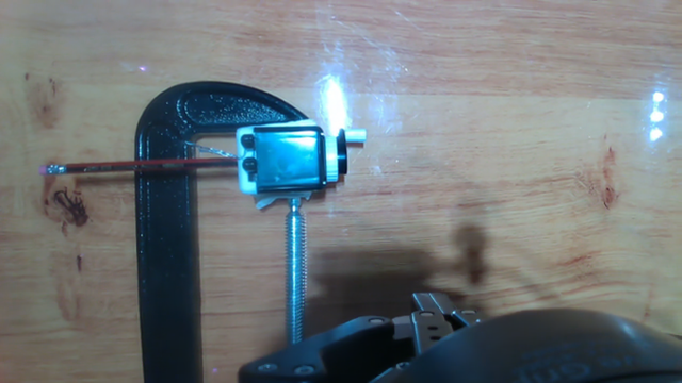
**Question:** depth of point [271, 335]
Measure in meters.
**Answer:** 0.409 meters.

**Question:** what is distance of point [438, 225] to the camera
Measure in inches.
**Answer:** 16.0 inches.

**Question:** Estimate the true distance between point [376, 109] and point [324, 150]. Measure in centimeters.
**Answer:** 9.2 centimeters.

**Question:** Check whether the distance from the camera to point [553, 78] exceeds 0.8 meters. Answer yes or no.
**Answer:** No.

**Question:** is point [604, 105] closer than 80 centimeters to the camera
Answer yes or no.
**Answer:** Yes.

